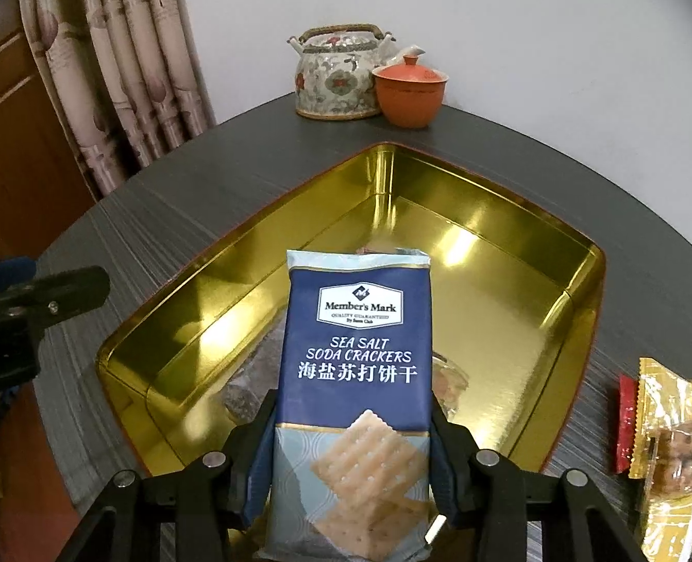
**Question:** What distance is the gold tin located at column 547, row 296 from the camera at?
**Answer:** 18.1 cm.

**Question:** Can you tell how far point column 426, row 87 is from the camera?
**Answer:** 28.7 cm.

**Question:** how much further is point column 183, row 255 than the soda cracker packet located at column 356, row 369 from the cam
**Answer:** 13.1 cm.

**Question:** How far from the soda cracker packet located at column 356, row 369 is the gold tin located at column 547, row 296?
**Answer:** 15.8 cm.

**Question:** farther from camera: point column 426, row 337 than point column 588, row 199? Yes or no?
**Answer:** No.

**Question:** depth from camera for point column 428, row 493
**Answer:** 7.8 cm.

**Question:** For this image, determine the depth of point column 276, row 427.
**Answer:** 8.9 cm.

